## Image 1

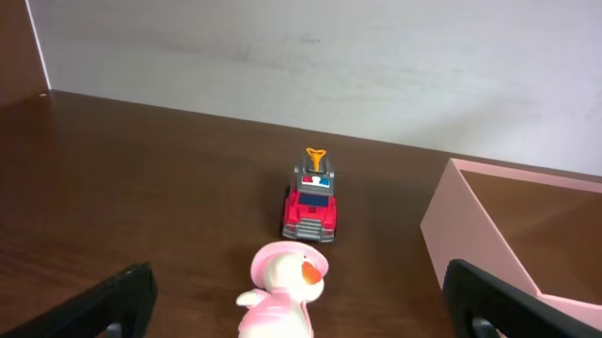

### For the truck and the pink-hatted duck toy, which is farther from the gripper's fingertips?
truck

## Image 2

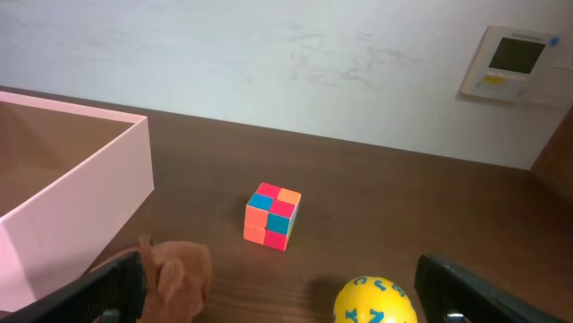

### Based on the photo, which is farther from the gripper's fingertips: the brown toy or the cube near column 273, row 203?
cube

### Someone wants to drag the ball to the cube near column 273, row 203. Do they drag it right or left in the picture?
left

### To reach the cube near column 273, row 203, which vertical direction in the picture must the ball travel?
up

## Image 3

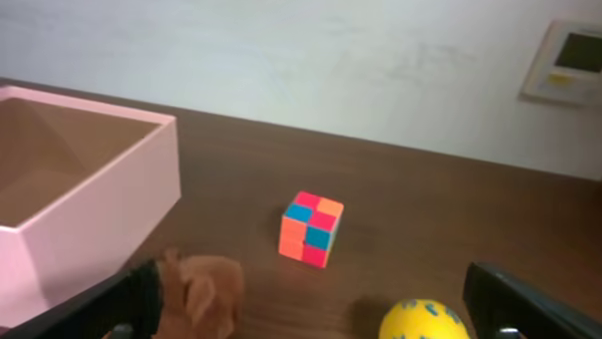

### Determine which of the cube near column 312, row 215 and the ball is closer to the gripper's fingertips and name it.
ball

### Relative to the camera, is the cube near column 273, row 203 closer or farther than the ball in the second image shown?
farther

